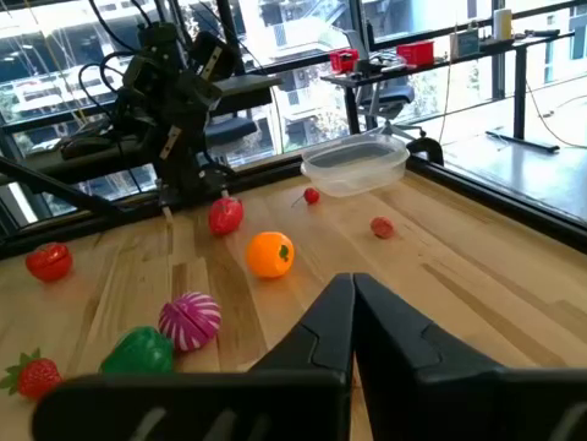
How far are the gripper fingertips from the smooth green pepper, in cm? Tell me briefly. Approximately 27.9 cm.
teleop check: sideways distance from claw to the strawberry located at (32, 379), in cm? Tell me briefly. Looks like 25.9 cm left.
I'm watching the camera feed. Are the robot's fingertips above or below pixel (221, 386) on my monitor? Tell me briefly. In the frame, the robot's fingertips are above pixel (221, 386).
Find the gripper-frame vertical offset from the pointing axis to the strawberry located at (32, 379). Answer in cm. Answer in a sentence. It's 18.8 cm down in the gripper's frame.
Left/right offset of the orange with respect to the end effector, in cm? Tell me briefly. Approximately 6.6 cm left.
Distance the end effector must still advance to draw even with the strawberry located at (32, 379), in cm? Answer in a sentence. I'd say 17.5 cm.
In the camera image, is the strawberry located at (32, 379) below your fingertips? Yes.
